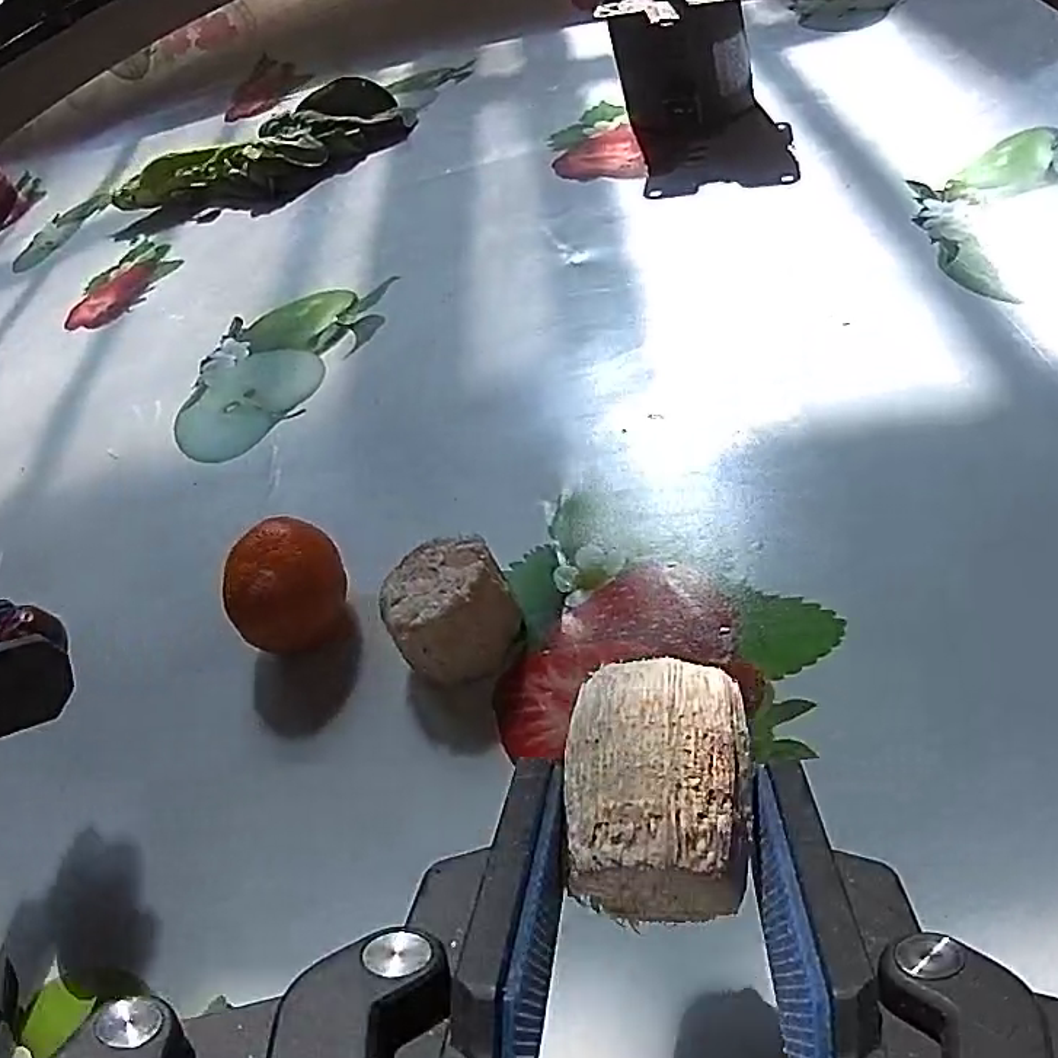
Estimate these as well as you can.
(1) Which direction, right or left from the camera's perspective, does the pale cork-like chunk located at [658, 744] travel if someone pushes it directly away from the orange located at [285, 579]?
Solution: right
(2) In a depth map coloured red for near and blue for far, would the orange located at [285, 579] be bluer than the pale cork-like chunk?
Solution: yes
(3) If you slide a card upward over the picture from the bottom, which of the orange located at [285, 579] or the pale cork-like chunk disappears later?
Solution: the orange
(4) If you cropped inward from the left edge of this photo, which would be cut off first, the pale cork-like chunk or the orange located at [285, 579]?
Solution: the orange
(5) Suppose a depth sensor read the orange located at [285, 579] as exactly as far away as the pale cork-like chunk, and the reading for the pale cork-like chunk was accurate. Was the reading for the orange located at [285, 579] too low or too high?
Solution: too low
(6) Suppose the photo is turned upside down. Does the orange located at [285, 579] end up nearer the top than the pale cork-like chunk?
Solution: no
